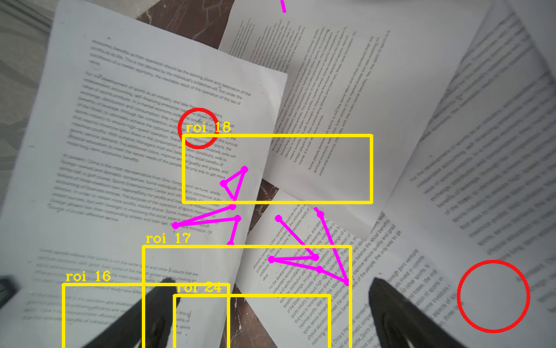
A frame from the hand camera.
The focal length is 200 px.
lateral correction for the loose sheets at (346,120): right: 7.8 cm
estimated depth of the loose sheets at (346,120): 19.7 cm
